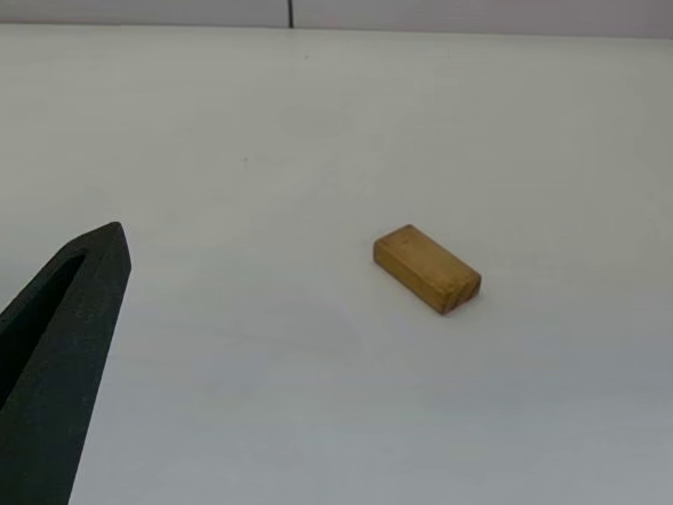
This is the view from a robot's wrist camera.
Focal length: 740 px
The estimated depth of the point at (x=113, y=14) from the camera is 718 mm.
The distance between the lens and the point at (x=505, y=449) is 360 mm.
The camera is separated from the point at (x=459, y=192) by 527 mm.
